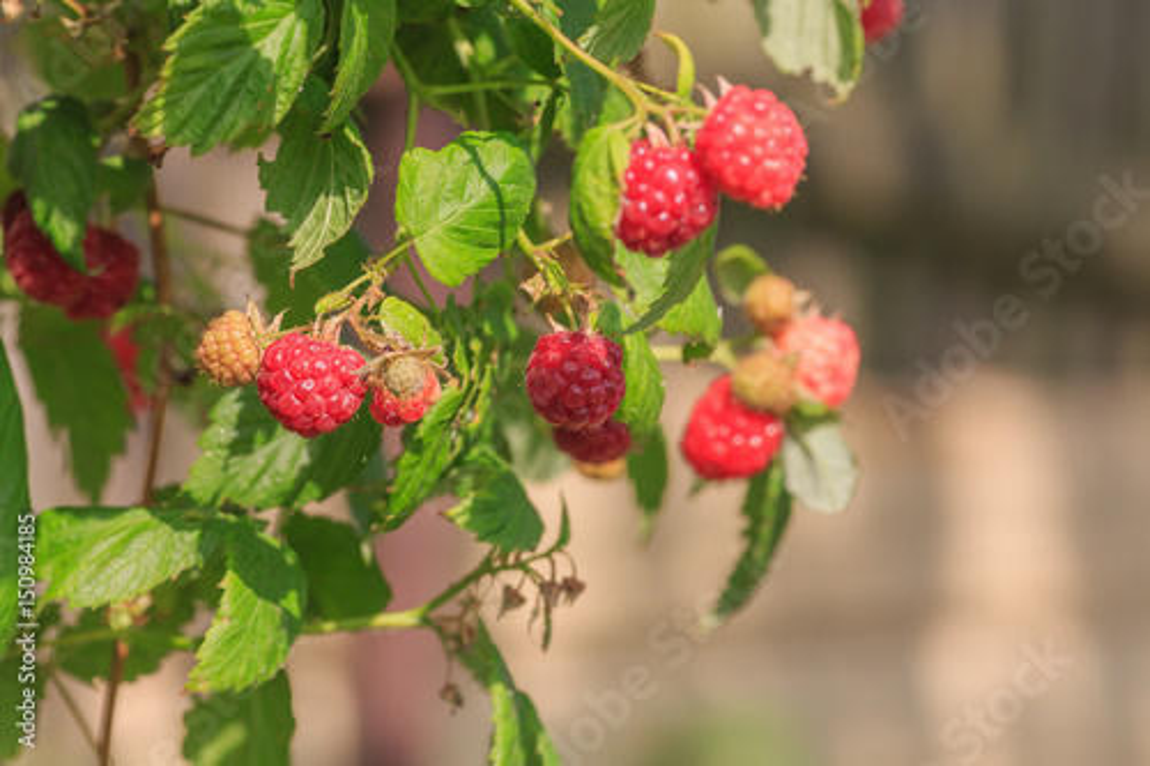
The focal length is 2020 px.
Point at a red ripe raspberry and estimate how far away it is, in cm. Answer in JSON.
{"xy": [753, 148], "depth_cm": 34.8}
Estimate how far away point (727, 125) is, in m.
0.349
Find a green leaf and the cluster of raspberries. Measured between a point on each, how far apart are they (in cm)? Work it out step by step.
Green leaf: at (272, 458), depth ≈ 41.8 cm
Cluster of raspberries: at (313, 378), depth ≈ 35.9 cm
Difference across the image ≈ 2.3 cm
Depth difference = 41.8 − 35.9 = 5.9 cm
Total distance = √(difference across the image² + depth difference²) = √(2.3² + 5.9²) = 6.3 cm
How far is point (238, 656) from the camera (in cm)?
39.0
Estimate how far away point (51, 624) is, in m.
0.452
